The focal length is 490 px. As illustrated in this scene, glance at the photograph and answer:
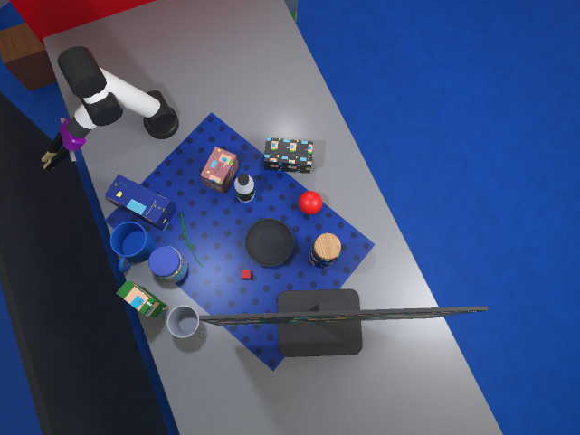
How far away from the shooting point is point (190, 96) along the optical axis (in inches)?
57.48

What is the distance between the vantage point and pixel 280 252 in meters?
1.351

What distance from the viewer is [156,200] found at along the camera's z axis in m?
1.277

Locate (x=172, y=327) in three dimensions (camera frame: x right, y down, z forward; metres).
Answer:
(-0.293, 0.274, 1.233)

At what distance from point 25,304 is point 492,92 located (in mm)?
2288

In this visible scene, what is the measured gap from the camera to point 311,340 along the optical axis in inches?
50.96

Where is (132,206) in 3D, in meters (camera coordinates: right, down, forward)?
(-0.407, -0.028, 1.270)

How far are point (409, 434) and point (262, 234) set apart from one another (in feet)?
2.073

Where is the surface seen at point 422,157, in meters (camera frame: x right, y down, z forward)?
(0.646, -0.292, 2.403)

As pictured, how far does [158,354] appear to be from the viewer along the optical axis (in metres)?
1.280

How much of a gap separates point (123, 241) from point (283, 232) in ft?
1.434

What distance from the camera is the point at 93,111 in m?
1.090

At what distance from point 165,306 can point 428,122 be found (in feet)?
5.597

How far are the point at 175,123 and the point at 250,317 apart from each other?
0.746 metres

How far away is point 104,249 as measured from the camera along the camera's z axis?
221.7 centimetres

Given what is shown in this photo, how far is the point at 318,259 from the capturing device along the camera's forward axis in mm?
1239

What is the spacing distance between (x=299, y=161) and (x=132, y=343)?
119.9cm

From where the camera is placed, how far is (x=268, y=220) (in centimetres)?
135.1

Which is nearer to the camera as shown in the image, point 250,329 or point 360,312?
point 360,312
